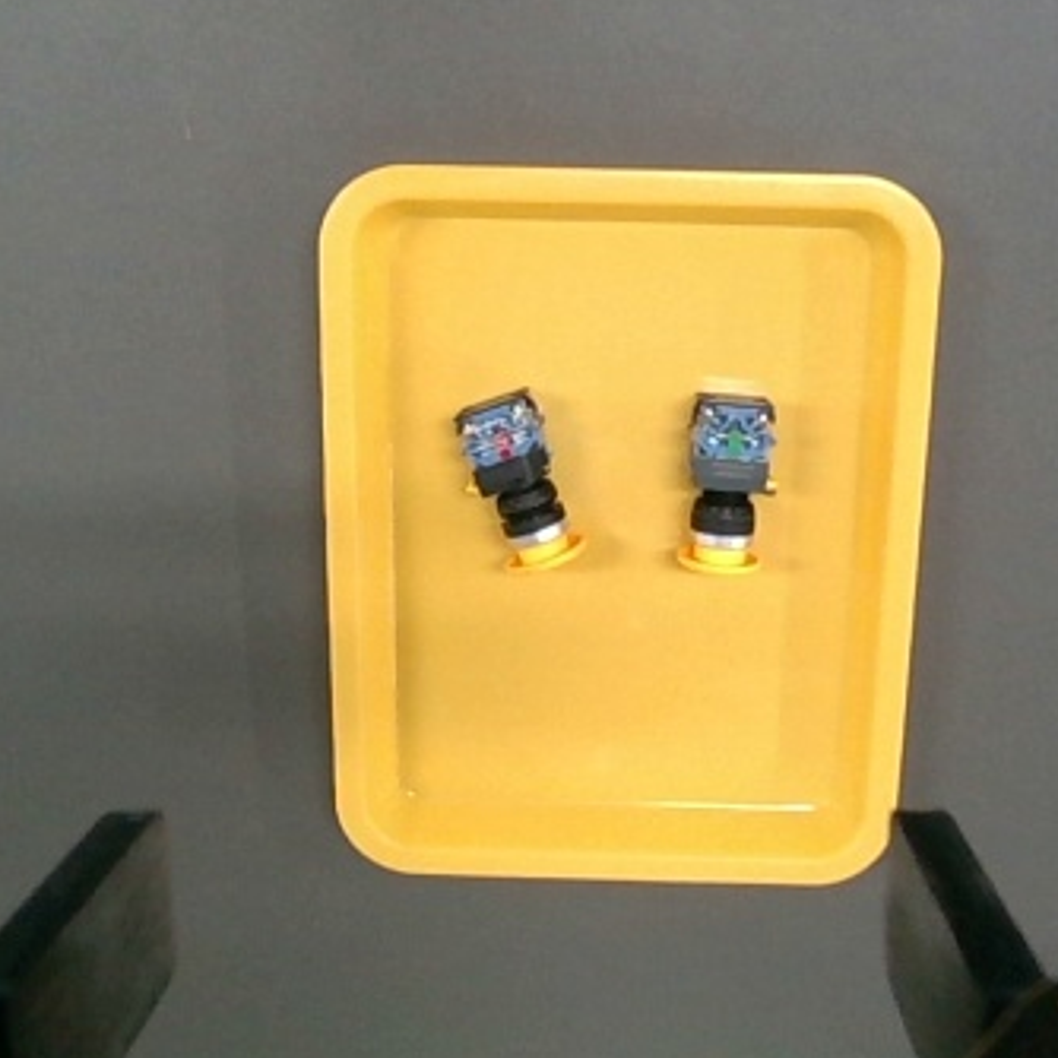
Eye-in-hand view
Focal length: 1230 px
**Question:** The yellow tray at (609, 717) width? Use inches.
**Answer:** Around 10.3 in across.

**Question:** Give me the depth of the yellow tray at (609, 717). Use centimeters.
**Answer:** I'd estimate 59.5 cm.

